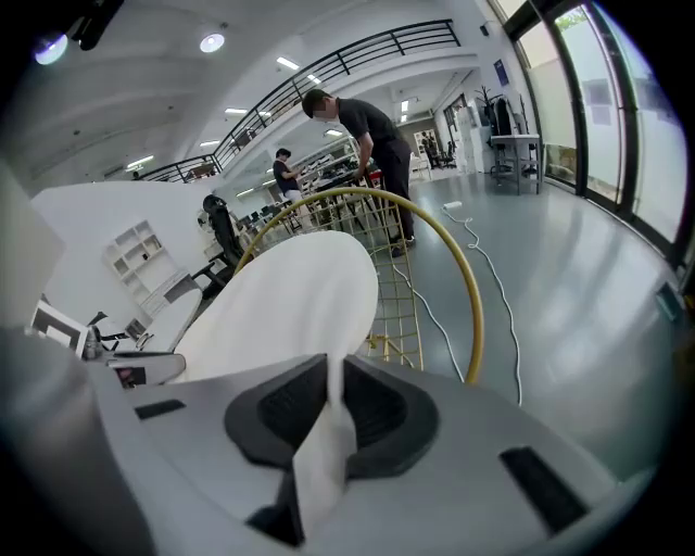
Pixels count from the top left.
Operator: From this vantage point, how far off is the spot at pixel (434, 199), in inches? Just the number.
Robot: 80.1
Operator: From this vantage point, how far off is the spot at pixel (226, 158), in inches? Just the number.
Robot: 146.7
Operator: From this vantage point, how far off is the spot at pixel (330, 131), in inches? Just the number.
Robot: 155.4
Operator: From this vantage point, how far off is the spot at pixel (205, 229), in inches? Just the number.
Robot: 106.6
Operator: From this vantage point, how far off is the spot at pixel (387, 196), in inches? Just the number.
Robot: 10.1
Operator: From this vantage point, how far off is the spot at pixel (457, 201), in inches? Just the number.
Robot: 67.9
